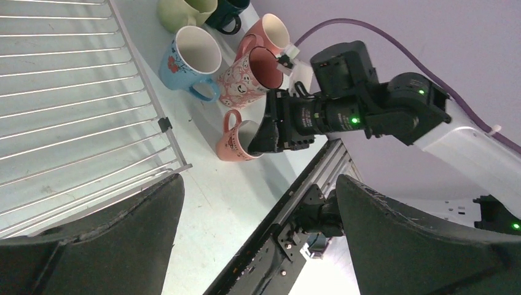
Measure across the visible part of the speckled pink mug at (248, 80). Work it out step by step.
Physical span: about 8.2 cm
Opposite edges: (236, 60), (259, 98)
Apparent span = sqrt((259 - 236)^2 + (98 - 60)^2) = 44 px
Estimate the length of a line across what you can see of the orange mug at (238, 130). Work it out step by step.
Physical span: about 9.1 cm
Opposite edges: (238, 111), (238, 161)
Apparent span = 161 - 111 = 50 px
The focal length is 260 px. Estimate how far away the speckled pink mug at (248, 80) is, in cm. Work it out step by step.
Distance = focal length * physical span / apparent span = 260 * 8.2 / 44 = 48.5 cm
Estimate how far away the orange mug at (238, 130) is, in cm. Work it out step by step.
Distance = focal length * physical span / apparent span = 260 * 9.1 / 50 = 47.3 cm
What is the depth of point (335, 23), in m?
0.662
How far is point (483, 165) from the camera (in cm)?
31.6
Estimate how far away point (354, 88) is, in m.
0.333
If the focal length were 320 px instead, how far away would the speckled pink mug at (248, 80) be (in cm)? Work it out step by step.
Distance = focal length * physical span / apparent span = 320 * 8.2 / 44 = 59.6 cm
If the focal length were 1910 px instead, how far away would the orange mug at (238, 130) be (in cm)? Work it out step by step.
Distance = focal length * physical span / apparent span = 1910 * 9.1 / 50 = 347.6 cm
